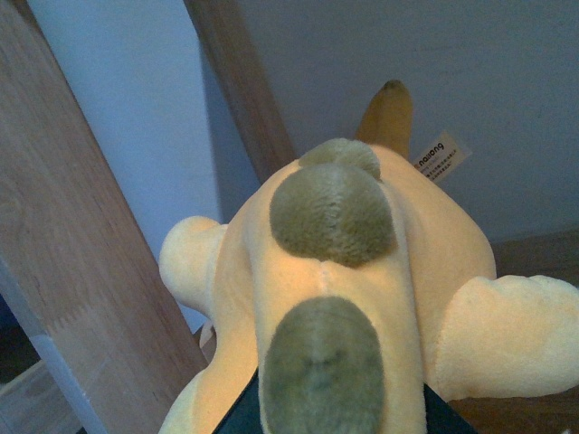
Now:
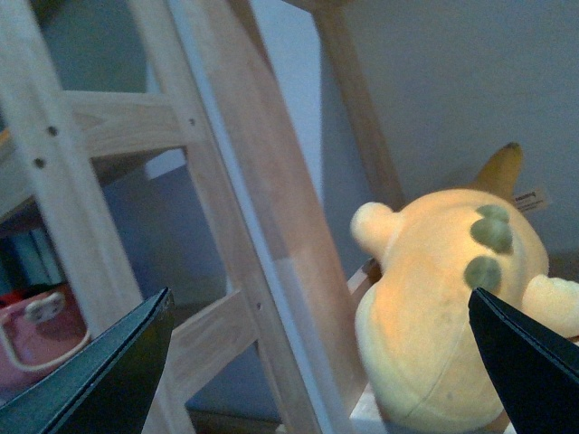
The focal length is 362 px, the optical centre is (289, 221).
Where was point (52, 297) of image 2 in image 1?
out of view
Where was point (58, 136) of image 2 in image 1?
out of view
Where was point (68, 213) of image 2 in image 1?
out of view
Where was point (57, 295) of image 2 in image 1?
out of view
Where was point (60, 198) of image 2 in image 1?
out of view
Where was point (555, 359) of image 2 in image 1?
on the gripper
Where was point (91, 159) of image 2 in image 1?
out of view
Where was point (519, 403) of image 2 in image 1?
on the gripper
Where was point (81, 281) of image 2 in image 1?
out of view
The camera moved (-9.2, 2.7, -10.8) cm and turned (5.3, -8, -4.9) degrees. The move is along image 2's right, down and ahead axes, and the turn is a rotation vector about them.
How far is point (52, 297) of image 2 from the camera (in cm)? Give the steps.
Same point in image 1: out of view, so can't triangulate
Depth by eye ≈ 52.5 cm
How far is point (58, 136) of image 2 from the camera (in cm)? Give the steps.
Same point in image 1: out of view, so can't triangulate
Depth by eye ≈ 38.7 cm
